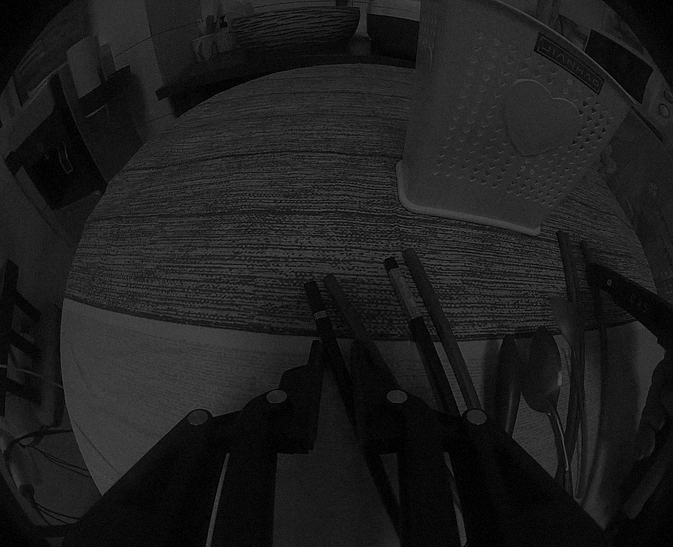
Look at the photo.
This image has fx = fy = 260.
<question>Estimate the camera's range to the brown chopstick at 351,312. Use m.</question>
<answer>About 0.135 m</answer>
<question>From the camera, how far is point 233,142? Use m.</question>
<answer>About 0.222 m</answer>
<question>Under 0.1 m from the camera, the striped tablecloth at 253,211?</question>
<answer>No</answer>
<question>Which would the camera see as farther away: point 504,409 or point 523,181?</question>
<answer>Point 523,181</answer>
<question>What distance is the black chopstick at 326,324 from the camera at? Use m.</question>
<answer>About 0.132 m</answer>
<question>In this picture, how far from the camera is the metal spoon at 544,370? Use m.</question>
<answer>About 0.105 m</answer>
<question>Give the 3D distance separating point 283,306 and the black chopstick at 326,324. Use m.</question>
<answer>About 0.027 m</answer>
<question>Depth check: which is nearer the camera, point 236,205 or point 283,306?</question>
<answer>Point 283,306</answer>
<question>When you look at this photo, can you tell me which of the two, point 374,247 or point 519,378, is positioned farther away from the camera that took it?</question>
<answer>Point 374,247</answer>
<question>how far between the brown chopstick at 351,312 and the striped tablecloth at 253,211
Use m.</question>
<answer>About 0.102 m</answer>
